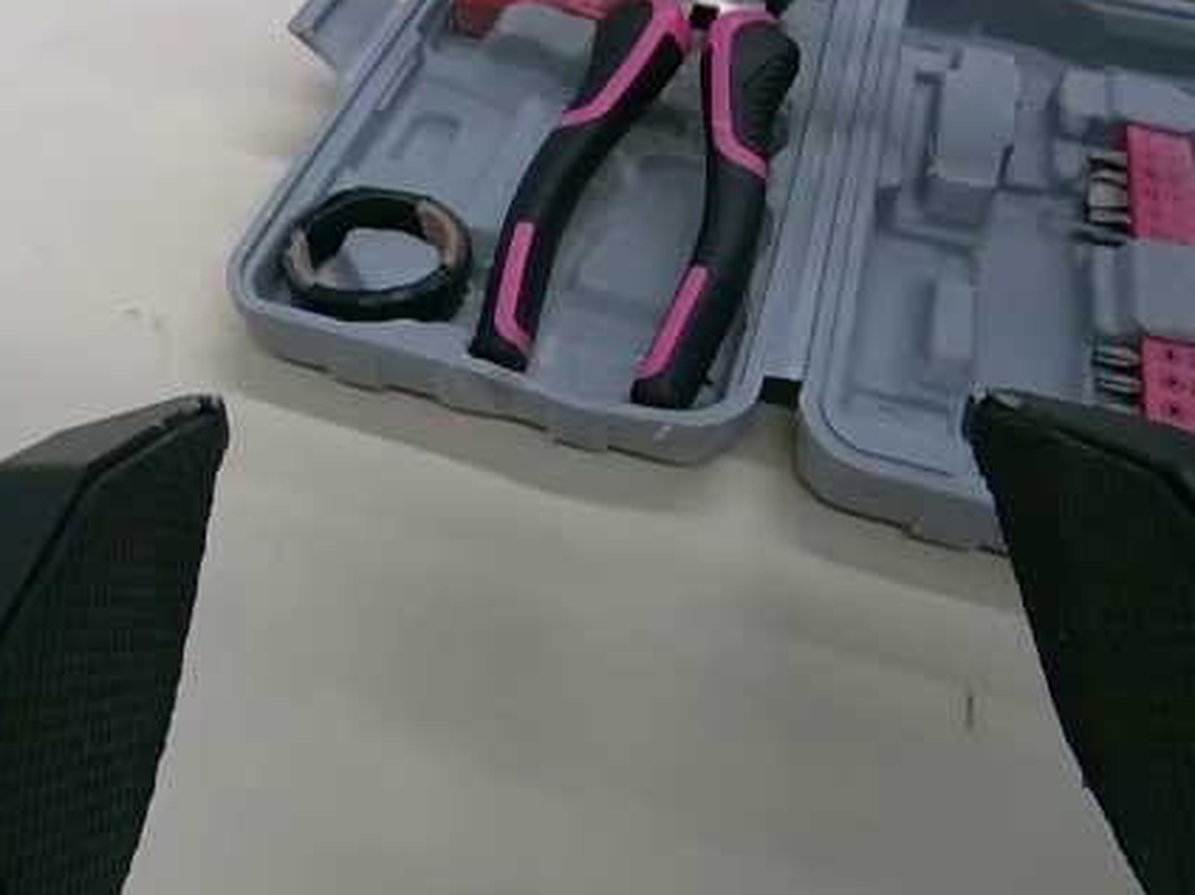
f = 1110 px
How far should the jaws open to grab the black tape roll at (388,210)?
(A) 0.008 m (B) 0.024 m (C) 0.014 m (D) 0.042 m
(D) 0.042 m
